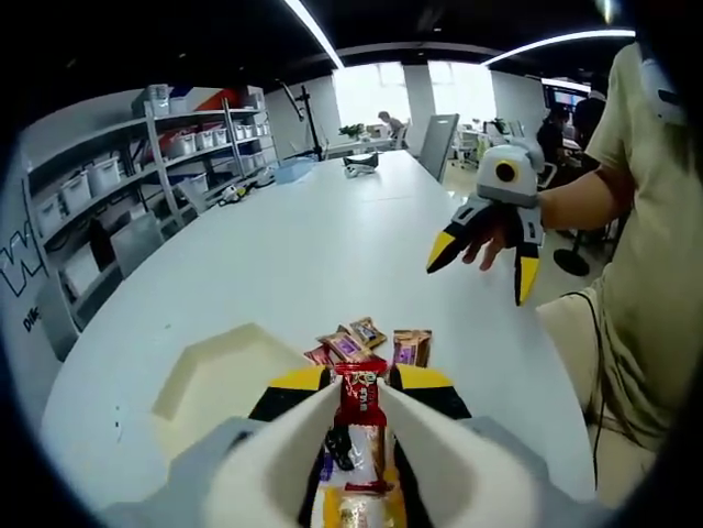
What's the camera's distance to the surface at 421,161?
~108.4 cm
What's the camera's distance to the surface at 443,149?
~77.1 cm
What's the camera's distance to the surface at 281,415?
~6.1 cm
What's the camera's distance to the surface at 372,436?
~15.0 cm
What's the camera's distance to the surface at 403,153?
~143.1 cm
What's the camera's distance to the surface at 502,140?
~260.3 cm
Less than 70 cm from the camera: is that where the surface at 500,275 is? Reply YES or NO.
YES
